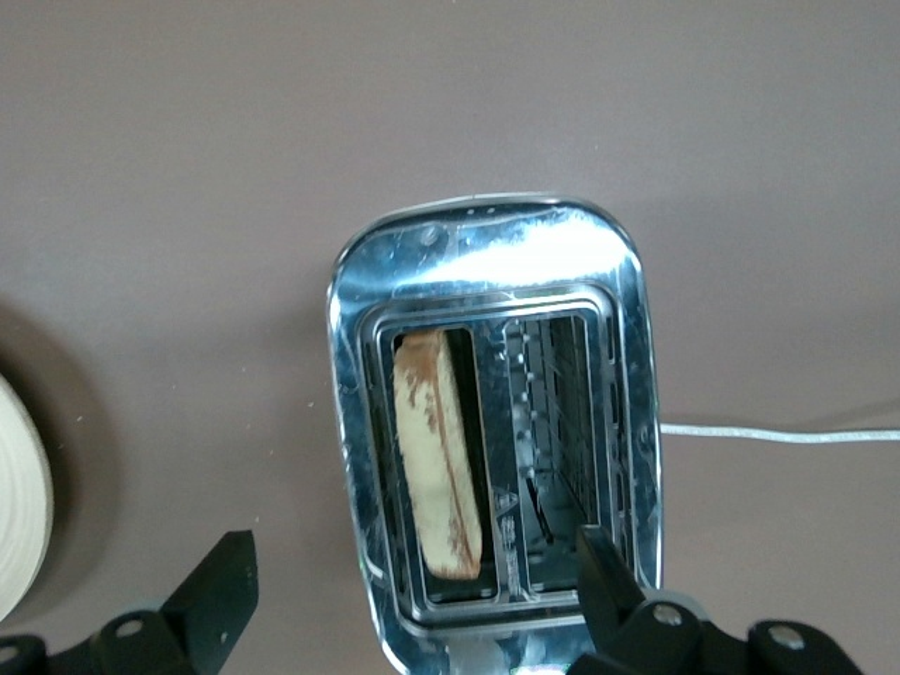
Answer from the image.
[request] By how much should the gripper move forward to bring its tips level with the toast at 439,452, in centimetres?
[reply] Only counting the approach direction, the toast at 439,452 is forward of the fingertip plane by 5cm.
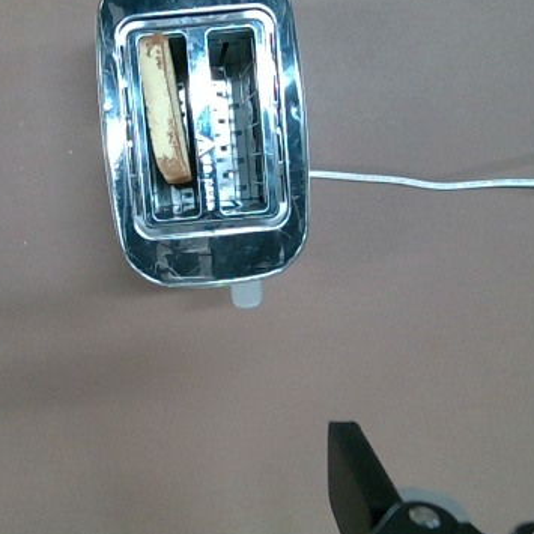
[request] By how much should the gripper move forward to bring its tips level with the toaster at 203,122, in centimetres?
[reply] Only counting the approach direction, the toaster at 203,122 is forward of the fingertip plane by 29cm.
